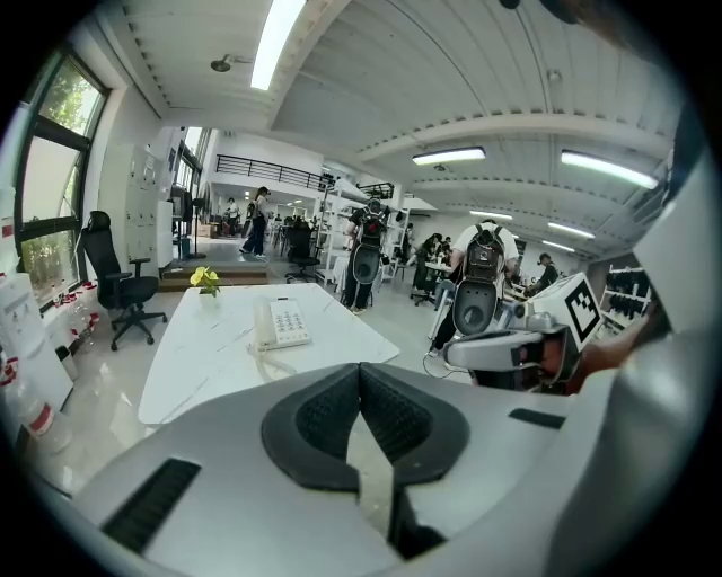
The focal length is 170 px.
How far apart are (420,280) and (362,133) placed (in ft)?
9.855

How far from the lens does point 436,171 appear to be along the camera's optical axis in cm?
330.1

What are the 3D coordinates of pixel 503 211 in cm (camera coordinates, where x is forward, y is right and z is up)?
(402.3, 440.8, 224.9)

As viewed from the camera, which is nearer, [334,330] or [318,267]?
[334,330]

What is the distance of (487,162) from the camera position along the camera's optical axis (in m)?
2.230

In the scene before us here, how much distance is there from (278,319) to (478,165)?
3955mm

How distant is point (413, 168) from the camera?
3403mm

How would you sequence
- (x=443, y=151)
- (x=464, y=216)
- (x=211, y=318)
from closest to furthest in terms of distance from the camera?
(x=211, y=318), (x=443, y=151), (x=464, y=216)

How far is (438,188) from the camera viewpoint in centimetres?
391.1

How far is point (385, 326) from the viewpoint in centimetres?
225.2

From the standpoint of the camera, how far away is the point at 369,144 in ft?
9.305

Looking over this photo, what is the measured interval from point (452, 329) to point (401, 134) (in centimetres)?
309.9

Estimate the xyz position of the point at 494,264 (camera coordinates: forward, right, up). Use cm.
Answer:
(112.7, 106.6, 16.2)

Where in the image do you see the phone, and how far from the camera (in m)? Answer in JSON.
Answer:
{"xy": [283, 326], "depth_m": 0.499}

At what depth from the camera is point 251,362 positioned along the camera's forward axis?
37.4 centimetres

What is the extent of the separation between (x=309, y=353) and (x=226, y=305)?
1.399ft

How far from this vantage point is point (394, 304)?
3.038 m

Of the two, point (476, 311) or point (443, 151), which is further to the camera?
point (443, 151)
